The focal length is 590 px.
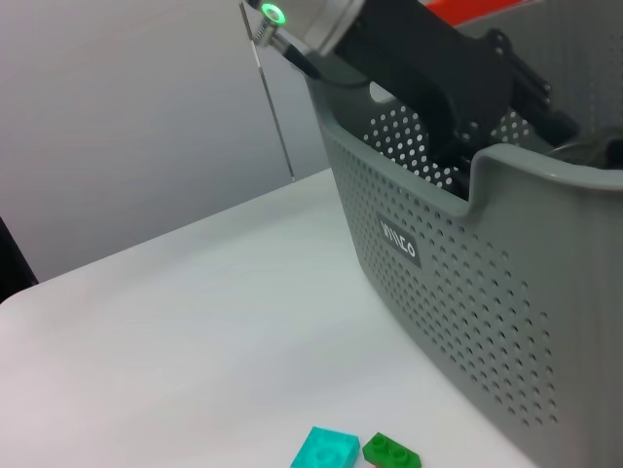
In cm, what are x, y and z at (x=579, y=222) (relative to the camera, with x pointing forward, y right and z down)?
(19.6, 8.6, -0.5)

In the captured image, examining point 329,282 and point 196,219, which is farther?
point 196,219

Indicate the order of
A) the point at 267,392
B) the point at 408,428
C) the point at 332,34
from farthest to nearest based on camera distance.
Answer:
the point at 267,392, the point at 408,428, the point at 332,34

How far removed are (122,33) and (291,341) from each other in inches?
17.70

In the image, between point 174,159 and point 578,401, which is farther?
point 174,159

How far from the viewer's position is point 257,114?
30.99 inches

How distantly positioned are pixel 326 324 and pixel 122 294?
0.244 m

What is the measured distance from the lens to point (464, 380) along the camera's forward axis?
13.87 inches

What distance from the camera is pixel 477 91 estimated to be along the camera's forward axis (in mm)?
327

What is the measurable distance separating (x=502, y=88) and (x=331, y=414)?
229 millimetres

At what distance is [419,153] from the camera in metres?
0.527

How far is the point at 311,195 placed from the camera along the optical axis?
692 mm

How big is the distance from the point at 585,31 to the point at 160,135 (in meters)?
0.510

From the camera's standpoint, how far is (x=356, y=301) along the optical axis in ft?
1.606

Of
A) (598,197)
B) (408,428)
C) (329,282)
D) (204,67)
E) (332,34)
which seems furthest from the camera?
(204,67)

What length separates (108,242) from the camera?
81.4 centimetres

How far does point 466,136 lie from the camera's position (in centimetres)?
33.2

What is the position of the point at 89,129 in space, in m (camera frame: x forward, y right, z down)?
(0.742, -0.285, -0.136)

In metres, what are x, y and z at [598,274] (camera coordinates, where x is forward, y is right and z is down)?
(0.202, 0.095, 0.012)

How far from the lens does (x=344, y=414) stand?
0.388 metres

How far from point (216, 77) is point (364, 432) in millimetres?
524

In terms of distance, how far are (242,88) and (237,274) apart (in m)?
0.296

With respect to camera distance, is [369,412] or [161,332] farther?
[161,332]
